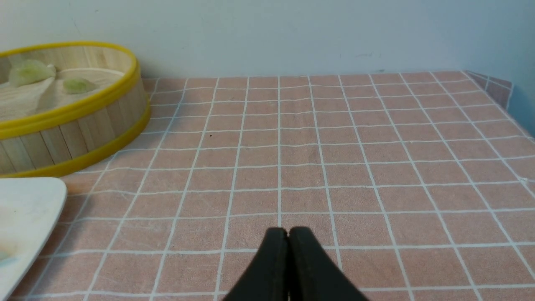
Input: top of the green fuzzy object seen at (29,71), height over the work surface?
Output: 5.5 cm
